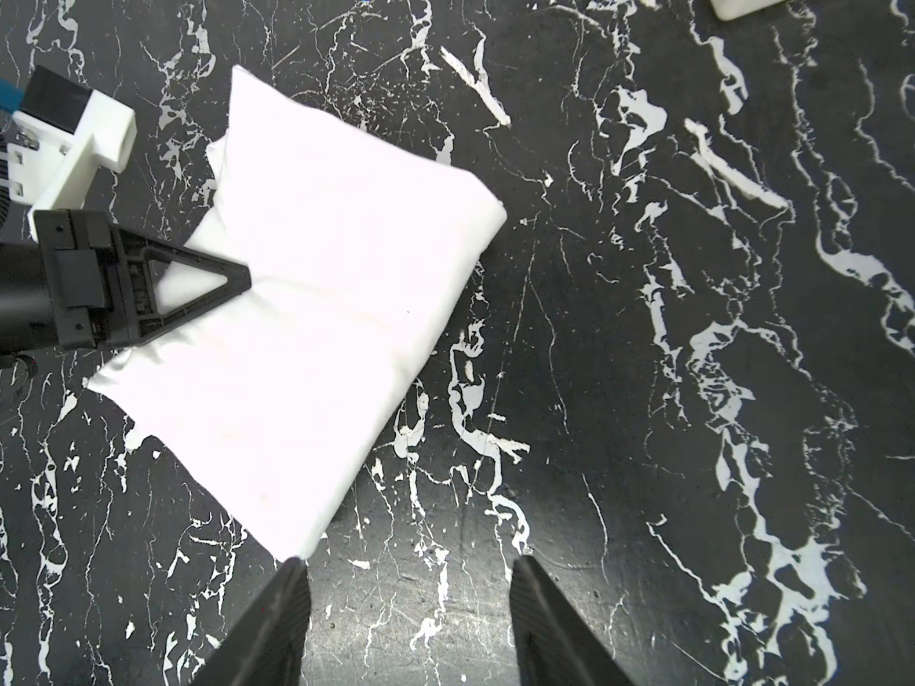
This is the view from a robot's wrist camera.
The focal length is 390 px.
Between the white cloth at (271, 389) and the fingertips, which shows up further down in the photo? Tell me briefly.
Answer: The fingertips are further down in the photo.
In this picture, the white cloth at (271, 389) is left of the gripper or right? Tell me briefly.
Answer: Pretty sure it's left.
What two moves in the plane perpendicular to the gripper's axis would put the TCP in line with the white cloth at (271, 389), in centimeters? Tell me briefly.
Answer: Shift 9.5 centimetres left and 4.9 centimetres down.
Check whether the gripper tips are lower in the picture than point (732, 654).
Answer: No.
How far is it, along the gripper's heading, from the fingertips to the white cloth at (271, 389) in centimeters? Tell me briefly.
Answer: 15.9 centimetres from the fingertips.
